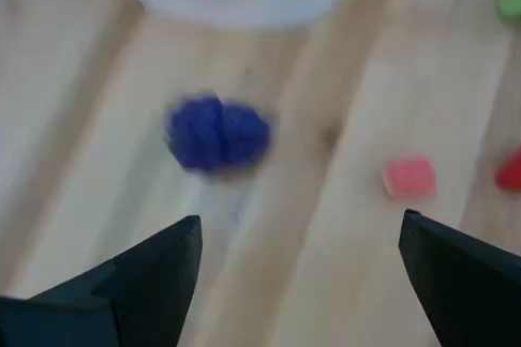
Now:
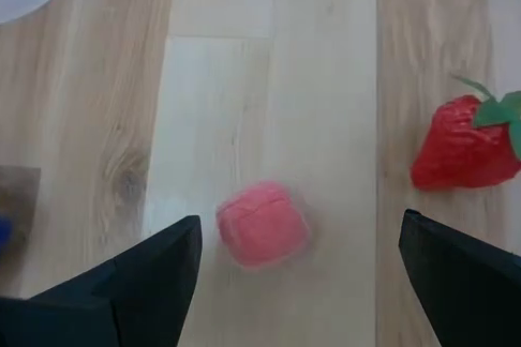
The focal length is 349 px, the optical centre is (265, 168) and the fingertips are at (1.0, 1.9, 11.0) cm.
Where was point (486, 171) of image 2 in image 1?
out of view
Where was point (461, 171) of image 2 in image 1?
out of view
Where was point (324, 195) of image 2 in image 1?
[441, 173]
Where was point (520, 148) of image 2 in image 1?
out of view
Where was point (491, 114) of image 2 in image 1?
out of view
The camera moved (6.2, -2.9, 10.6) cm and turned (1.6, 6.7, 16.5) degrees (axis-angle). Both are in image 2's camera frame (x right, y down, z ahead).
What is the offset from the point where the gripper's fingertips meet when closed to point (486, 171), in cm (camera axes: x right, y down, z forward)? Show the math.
Same point in image 1: out of view, so can't triangulate
Depth ≈ 10.7 cm
Right of the camera = (x − centre x) × depth ÷ focal length = (486 − 265) × 10.7 ÷ 349 = 6.8 cm
Down from the camera = (y − centre y) × depth ÷ focal length = (171 − 168) × 10.7 ÷ 349 = 0.1 cm
Offset = (right, down, depth) − fingertips = (6.8, 0.1, 10.7) − (1.0, 1.9, 11.0) = (5.8, -1.8, -0.3) cm
If I closed now, would that point be between the fingertips? no
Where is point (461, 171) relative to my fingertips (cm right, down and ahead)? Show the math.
Same point in image 1: out of view, so can't triangulate
Depth ≈ 11.0 cm
Right of the camera = (x − centre x) × depth ÷ focal length = (461 − 265) × 11.0 ÷ 349 = 6.2 cm
Down from the camera = (y − centre y) × depth ÷ focal length = (171 − 168) × 11.0 ÷ 349 = 0.1 cm
Offset = (right, down, depth) − fingertips = (6.2, 0.1, 11.0) − (1.0, 1.9, 11.0) = (5.2, -1.8, 0.0) cm
If I closed now, would that point be between the fingertips? no
